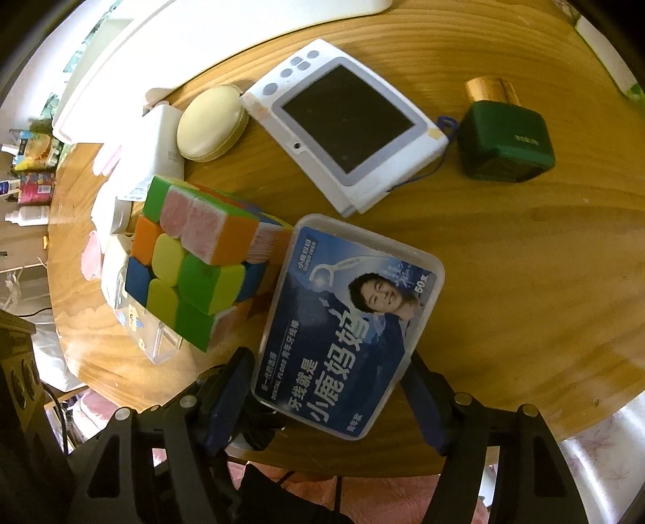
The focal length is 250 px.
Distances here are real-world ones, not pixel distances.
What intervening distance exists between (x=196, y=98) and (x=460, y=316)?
206 mm

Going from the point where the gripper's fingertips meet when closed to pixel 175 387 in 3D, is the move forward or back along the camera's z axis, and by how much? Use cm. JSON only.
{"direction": "forward", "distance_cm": 4.6}

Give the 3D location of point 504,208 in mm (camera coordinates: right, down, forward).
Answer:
(91, -39, 99)

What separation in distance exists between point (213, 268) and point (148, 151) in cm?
11.5

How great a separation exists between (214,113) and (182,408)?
0.151 metres

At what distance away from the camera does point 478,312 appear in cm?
11.1

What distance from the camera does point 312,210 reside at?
0.123 meters

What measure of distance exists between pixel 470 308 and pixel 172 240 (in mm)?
138

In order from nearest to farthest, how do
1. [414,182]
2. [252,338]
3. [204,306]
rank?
[204,306], [414,182], [252,338]

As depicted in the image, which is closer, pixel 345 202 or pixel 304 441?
pixel 345 202

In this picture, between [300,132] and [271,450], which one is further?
[271,450]

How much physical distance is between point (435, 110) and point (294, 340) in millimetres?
136

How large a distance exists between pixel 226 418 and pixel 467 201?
0.466 ft

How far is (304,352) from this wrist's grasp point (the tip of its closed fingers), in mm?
29

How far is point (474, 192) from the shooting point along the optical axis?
0.102 meters

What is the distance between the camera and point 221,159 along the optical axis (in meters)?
0.131

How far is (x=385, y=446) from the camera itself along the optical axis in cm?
13.6

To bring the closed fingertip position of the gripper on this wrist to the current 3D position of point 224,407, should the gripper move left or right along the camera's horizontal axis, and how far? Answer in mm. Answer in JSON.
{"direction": "left", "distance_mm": 38}

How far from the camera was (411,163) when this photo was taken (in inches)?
3.38

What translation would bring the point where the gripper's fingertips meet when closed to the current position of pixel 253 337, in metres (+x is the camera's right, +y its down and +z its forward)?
(-0.045, -0.005, 0.015)

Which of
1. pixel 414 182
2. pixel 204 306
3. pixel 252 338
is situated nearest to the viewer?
pixel 204 306

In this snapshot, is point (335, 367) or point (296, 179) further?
point (296, 179)

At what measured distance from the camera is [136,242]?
87 millimetres

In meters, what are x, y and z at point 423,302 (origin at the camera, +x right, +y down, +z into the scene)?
(0.038, 0.007, 0.093)

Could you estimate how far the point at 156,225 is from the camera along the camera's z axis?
3.24 inches

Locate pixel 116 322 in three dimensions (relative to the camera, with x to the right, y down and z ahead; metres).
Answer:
(-0.219, 0.039, 0.188)

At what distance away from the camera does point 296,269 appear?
0.099 m
